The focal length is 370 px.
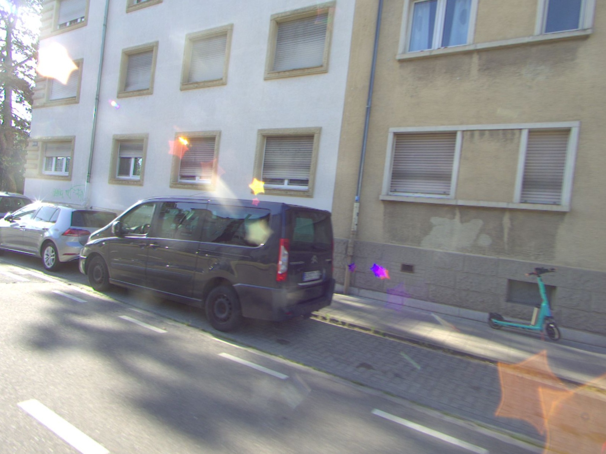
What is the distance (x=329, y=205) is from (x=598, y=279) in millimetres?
5541

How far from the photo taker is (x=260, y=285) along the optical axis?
16.5 ft

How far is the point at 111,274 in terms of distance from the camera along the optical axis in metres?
6.78

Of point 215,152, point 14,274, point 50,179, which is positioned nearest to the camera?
point 14,274

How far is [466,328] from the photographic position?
6.73 metres

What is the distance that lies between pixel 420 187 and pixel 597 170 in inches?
125

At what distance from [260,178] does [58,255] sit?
5.22 m

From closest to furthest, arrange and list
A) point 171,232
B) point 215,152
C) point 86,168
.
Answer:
point 171,232 → point 215,152 → point 86,168

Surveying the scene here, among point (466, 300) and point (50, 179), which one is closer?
point (466, 300)

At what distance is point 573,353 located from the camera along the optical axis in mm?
5970

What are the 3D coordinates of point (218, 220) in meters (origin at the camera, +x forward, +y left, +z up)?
(5.65, 1.28, 0.10)

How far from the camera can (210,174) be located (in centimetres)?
1178

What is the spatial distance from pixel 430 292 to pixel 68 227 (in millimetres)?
7985

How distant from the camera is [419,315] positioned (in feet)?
24.7

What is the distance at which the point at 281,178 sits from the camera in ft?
34.0

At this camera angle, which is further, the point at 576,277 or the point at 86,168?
the point at 86,168

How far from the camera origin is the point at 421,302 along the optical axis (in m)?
8.06

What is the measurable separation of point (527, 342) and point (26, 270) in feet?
33.5

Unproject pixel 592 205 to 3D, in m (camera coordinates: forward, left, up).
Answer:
(6.73, -5.20, 0.38)

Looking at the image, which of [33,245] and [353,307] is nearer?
[353,307]

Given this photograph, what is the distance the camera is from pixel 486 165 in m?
7.69

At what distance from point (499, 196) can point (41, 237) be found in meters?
9.87

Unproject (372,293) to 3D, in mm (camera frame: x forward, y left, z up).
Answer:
(8608, -1612, -1472)
